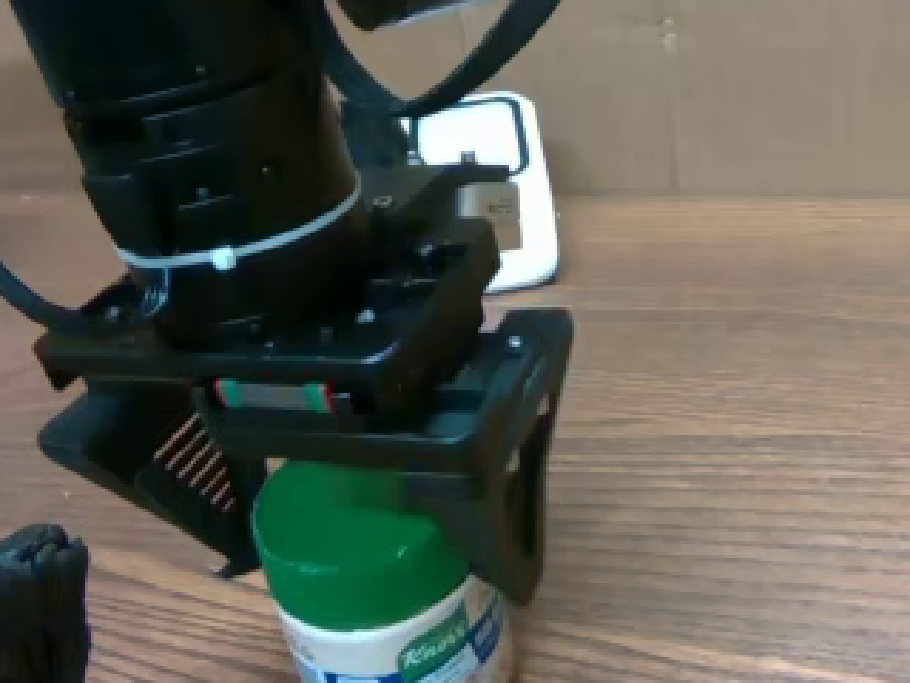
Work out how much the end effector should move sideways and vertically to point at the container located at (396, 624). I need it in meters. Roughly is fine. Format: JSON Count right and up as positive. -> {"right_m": -0.05, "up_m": -0.12}
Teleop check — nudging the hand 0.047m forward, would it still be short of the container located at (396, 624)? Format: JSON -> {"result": true}
